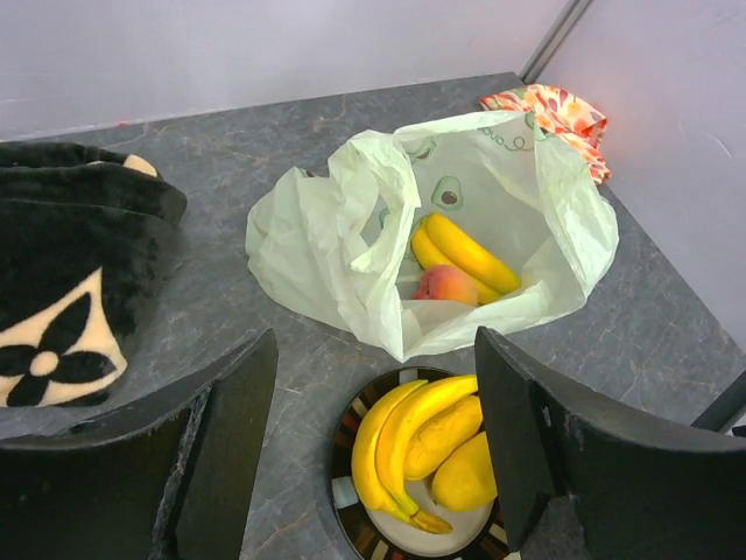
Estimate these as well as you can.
Question: Tell me where the peach is, measured from the fingertips: x, y, z in mm, camera axes x right, y up, z backward.
Answer: (78, 17, -391)

